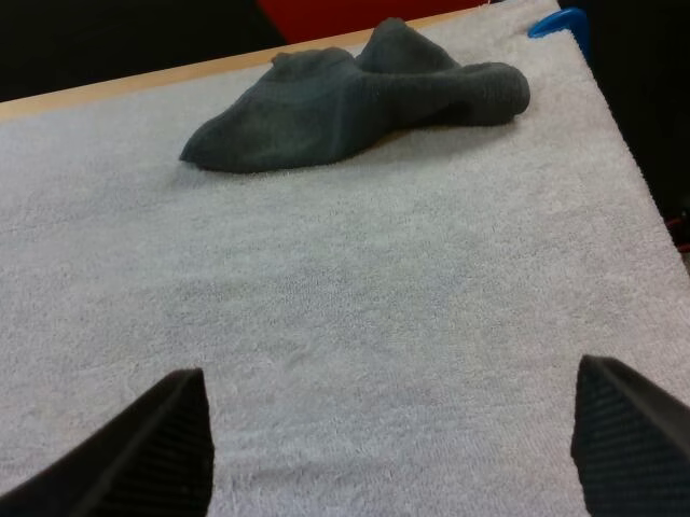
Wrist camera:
The range from the camera to the point at <72, 237> is 536 mm.
Relative to the camera, the point at <275, 390> sits at a depth of 391 mm.
The camera sees the point at <482, 122> at a depth of 518 mm.
